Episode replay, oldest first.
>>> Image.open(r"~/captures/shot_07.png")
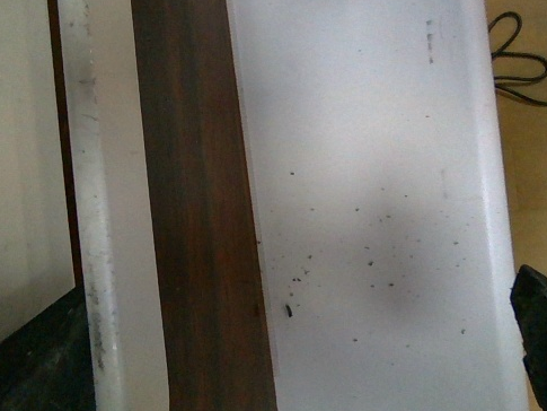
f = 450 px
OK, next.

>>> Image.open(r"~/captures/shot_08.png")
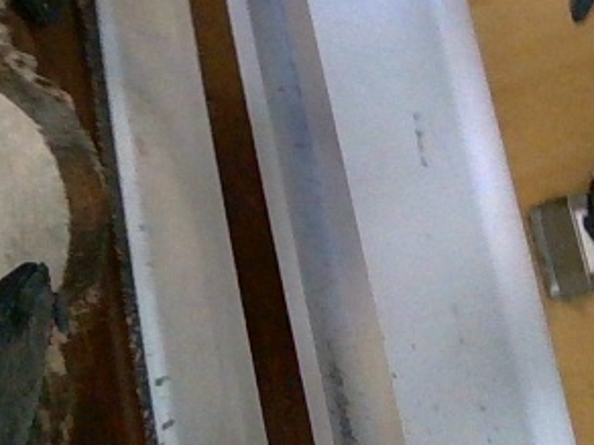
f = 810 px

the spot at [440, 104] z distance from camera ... 12.0 inches
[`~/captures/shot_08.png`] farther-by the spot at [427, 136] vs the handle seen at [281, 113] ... 6.5 inches
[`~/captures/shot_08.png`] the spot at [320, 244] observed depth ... 5.3 inches
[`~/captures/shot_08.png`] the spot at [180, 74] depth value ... 6.8 inches
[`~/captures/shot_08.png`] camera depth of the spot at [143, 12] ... 6.5 inches
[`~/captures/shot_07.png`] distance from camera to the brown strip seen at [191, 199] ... 7.5 inches
